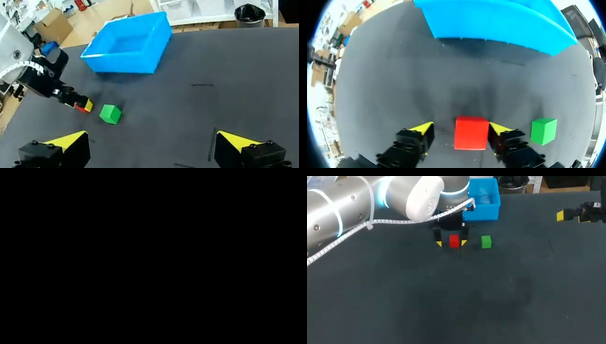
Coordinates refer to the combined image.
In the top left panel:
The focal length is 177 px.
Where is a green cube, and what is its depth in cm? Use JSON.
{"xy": [109, 116], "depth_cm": 34.1}
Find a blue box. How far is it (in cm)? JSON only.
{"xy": [129, 56], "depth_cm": 39.0}
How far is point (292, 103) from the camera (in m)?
0.233
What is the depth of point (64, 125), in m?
0.415
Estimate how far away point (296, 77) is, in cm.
25.7
